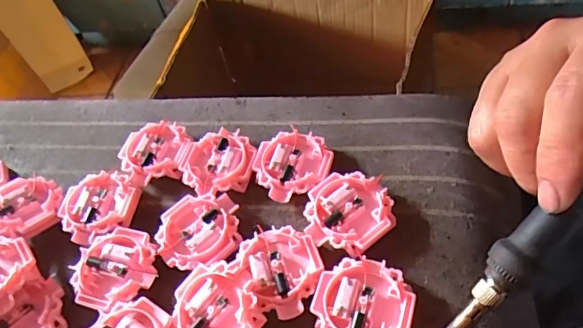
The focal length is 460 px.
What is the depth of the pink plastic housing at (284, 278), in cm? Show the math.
Edges: (283, 226), (283, 320)
Actual size: about 5.5 cm
Size in the image = 320 - 226 = 94 px
Depth = focal length * actual size / size in the image = 460 * 5.5 / 94 = 26.9 cm
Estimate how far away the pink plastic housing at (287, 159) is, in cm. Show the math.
Edges: (258, 184), (324, 139)
Actual size: about 5.5 cm
Size in the image = sqrt((324 - 258)^2 + (184 - 139)^2) = 80 px
Depth = focal length * actual size / size in the image = 460 * 5.5 / 80 = 31.6 cm
